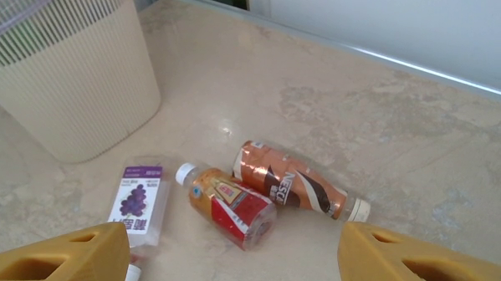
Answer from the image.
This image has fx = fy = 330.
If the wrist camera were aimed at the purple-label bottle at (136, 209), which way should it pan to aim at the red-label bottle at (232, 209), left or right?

right

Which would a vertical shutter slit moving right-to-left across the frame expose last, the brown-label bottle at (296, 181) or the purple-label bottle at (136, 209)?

the purple-label bottle

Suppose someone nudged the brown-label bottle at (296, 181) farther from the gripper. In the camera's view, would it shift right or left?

right

